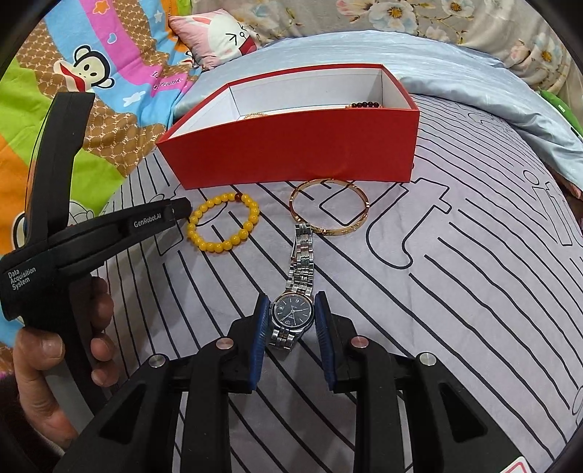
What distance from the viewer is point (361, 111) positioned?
5.03 inches

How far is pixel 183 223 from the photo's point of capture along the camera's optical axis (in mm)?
197

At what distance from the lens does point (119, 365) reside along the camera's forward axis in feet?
0.39

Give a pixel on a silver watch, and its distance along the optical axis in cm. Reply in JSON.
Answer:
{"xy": [293, 315], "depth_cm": 11.2}

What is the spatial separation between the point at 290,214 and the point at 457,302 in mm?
133

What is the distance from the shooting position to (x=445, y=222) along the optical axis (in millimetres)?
138

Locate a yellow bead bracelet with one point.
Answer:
[224,222]

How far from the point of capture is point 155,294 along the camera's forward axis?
0.513ft

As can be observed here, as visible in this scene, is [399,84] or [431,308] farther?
[399,84]

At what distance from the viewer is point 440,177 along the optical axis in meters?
0.17

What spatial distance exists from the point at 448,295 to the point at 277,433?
126 millimetres

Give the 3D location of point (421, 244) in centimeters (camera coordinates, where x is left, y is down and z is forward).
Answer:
(-8.7, 0.5, 13.4)

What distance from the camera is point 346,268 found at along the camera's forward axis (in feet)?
0.45

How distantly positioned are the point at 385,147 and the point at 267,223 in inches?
4.20

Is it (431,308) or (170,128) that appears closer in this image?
(431,308)

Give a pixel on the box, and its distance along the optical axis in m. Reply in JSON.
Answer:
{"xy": [291, 146], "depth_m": 0.163}

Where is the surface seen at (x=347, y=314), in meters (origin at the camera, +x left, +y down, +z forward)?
(-0.032, 0.044, 0.120)

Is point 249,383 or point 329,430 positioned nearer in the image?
point 249,383

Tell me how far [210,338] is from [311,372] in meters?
0.07

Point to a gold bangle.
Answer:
(330, 208)

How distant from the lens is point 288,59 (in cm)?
44.9
